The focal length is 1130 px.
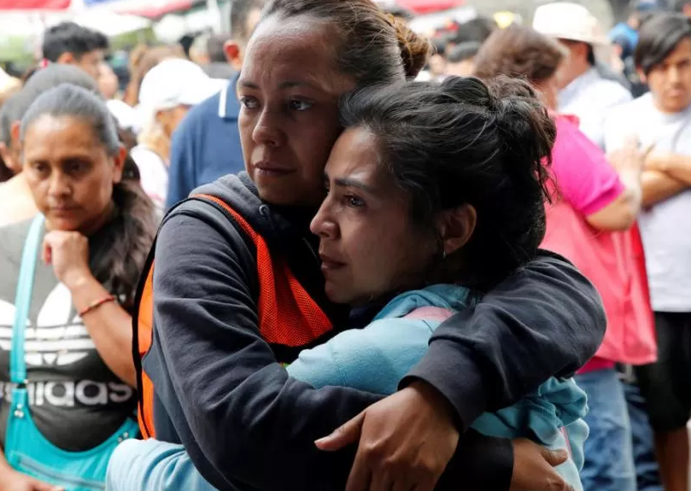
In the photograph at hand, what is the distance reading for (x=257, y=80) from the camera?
1883 mm

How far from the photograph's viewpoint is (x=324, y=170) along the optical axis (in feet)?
6.12

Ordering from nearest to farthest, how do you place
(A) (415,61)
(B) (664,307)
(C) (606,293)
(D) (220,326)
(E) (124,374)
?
1. (D) (220,326)
2. (A) (415,61)
3. (E) (124,374)
4. (C) (606,293)
5. (B) (664,307)

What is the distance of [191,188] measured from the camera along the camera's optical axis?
14.2 ft

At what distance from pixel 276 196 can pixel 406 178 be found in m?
0.24

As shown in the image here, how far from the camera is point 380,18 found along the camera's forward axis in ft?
6.54

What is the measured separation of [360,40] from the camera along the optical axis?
75.7 inches

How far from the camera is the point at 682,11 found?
39.6 ft

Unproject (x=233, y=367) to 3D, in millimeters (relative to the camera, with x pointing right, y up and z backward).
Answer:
(-159, -173, -1592)

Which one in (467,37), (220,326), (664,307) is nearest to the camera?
(220,326)

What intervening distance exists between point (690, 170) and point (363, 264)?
12.5ft

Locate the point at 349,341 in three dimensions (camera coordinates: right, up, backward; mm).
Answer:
(6, -138, -1622)

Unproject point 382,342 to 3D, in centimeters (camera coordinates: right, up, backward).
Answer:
(5, -14, -162)

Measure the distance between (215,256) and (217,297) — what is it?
0.09 metres

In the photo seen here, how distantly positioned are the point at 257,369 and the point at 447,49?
32.8 ft

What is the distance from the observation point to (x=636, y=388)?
18.8 ft

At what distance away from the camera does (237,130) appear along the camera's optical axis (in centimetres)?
426

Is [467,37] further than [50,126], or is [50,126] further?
[467,37]

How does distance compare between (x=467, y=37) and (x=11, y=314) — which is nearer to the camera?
(x=11, y=314)

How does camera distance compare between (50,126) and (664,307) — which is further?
(664,307)

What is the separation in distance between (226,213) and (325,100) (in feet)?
0.83

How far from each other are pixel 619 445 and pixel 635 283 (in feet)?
2.23

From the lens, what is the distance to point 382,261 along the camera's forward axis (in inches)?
68.9
